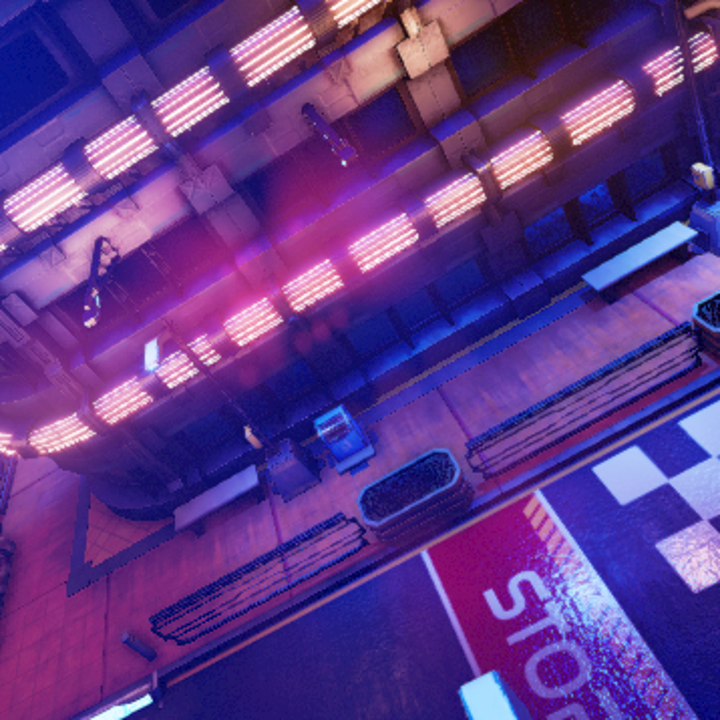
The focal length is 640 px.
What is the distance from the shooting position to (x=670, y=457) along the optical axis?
1319cm

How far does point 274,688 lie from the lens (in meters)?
13.4

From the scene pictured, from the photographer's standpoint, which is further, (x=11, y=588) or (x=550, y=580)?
(x=11, y=588)

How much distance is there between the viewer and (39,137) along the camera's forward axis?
36.1 ft

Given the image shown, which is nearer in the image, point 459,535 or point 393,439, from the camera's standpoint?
point 459,535

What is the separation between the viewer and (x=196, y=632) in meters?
14.8

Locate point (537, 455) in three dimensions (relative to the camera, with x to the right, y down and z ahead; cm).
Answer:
(354, 187, 1415)

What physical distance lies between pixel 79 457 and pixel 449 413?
9.30m

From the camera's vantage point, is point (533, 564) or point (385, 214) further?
point (385, 214)

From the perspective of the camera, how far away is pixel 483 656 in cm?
1223

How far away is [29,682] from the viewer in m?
15.9

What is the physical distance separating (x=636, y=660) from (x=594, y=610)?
3.05ft

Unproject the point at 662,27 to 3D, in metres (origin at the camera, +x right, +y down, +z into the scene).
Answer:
(6.09, -6.85, 13.41)

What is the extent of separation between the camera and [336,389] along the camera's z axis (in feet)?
55.2

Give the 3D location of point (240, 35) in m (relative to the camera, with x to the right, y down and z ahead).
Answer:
(-2.21, -5.97, 11.06)

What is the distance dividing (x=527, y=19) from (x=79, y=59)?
908 centimetres

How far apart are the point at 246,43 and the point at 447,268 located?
7.11 metres

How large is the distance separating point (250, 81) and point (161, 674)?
12.6 metres

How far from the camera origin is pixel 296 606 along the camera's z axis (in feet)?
46.8

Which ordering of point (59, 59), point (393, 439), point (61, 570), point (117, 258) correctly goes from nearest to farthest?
point (59, 59), point (117, 258), point (393, 439), point (61, 570)

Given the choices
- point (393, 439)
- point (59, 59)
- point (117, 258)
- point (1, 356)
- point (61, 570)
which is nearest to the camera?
point (59, 59)

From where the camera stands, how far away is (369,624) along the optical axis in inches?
531

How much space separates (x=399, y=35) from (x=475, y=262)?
20.4 ft
